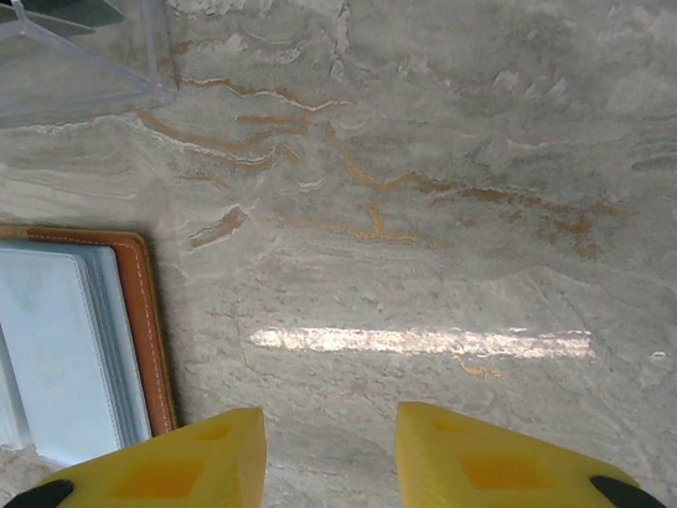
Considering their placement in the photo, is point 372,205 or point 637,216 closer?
point 637,216

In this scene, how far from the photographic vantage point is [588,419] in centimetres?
13.5

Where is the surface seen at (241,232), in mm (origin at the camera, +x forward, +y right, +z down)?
(152, -31, -7)

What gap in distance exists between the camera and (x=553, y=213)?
121 mm

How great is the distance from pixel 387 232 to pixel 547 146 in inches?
1.81

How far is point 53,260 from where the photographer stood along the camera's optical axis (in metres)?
0.164

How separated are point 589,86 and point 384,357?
0.299 ft

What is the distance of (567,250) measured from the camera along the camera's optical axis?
0.123 m

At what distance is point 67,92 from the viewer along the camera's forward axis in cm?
15.6

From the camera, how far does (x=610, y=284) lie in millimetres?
122

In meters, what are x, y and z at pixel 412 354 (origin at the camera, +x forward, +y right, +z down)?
(0.146, 0.022, 0.030)

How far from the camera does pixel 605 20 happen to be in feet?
0.345

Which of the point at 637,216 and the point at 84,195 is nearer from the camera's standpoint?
the point at 637,216

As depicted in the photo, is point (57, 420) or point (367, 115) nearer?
point (367, 115)

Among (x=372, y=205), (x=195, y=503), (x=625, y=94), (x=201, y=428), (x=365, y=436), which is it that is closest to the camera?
(x=195, y=503)

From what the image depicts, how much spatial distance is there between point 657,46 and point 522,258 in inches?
2.17

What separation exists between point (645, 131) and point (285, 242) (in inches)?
3.81

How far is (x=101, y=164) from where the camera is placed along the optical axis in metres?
0.162

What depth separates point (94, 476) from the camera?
2.57 inches

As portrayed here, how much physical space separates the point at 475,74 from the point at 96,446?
186 mm

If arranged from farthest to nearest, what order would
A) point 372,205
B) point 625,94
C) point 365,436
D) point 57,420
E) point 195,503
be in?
point 57,420, point 365,436, point 372,205, point 625,94, point 195,503

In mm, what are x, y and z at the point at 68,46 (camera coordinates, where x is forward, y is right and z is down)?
(113, -65, -50)

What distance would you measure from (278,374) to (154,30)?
0.115 metres
